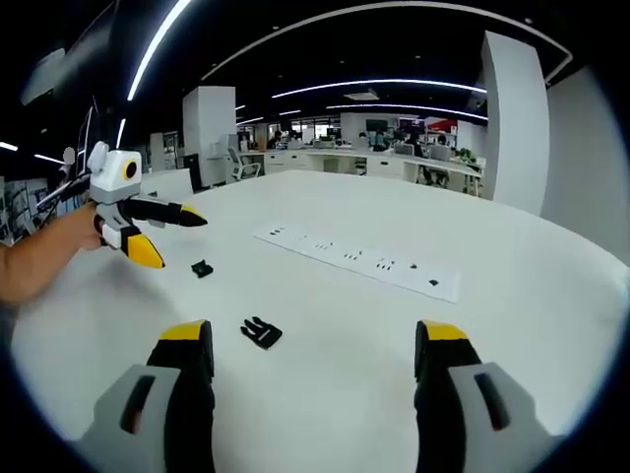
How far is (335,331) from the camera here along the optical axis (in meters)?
0.152

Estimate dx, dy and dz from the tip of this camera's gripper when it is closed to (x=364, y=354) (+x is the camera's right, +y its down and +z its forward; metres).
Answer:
(0.025, 0.029, 0.003)

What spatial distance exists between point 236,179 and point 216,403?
343.2 cm

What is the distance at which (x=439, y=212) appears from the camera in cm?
40.1

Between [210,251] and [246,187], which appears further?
[246,187]

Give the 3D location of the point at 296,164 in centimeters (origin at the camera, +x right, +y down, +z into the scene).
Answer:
(-22.0, -92.1, 254.4)

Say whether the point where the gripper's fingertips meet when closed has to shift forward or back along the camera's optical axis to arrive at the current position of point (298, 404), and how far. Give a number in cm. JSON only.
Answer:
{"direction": "back", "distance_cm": 3.1}

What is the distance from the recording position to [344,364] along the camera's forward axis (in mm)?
124

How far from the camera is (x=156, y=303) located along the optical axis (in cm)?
16.9

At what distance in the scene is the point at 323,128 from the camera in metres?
4.769

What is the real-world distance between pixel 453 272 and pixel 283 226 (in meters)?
0.263

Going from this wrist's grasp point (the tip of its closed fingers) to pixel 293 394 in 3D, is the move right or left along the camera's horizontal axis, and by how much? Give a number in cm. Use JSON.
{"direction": "left", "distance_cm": 2.4}

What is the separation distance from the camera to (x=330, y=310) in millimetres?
173

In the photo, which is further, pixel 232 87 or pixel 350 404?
pixel 232 87

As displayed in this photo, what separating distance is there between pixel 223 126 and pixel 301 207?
4.826 m

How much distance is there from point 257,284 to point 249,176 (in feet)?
10.298

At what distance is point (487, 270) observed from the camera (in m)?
0.202

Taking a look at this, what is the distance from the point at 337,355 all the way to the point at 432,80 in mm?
4828

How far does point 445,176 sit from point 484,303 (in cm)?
418.3

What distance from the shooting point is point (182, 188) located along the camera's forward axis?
5.741 feet

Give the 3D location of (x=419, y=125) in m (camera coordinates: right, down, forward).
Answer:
(2.286, -2.399, 3.639)

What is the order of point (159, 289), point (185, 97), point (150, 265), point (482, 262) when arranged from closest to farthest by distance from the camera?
point (150, 265), point (159, 289), point (482, 262), point (185, 97)

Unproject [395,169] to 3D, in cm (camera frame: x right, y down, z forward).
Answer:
(79.9, -65.6, 188.1)

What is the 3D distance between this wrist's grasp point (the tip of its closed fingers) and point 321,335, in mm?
31

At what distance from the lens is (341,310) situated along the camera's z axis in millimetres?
173

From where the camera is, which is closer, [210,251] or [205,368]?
[205,368]

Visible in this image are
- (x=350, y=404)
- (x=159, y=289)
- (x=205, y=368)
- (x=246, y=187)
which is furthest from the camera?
(x=246, y=187)
